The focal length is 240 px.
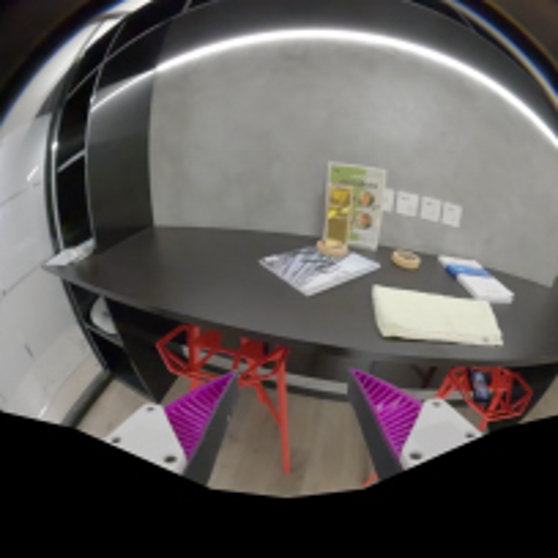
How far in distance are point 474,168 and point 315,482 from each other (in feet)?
5.33

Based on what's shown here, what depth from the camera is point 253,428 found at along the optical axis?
3.872ft

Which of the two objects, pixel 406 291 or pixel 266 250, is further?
pixel 266 250

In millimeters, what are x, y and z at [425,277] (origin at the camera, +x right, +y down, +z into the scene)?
(468, -6, 666)

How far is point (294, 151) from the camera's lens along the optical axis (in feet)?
2.75

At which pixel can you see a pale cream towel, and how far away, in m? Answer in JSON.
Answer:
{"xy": [436, 313], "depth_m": 0.473}

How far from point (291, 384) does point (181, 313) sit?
1.11 m

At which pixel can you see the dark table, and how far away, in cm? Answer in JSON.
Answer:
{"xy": [228, 261], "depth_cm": 74.2}

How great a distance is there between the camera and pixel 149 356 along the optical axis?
1.19 meters

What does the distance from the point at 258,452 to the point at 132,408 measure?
871mm

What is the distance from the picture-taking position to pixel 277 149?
0.85m

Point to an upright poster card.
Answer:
(356, 206)

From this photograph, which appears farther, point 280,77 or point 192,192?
point 192,192

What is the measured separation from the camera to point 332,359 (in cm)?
122.9

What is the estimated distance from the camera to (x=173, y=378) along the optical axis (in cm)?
143.6

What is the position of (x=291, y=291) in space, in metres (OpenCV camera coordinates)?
(0.030, 0.030, 0.592)

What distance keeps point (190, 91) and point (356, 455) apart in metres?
2.04

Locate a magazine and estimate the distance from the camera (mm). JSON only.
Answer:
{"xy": [315, 269], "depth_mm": 677}

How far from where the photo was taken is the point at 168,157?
0.98m

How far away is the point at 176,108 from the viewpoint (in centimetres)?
84.9

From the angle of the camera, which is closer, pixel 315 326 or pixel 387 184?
pixel 315 326
